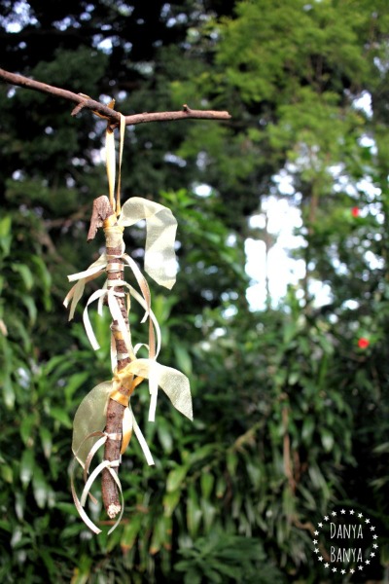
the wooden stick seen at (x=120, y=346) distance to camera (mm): 824
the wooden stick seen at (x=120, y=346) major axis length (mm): 270
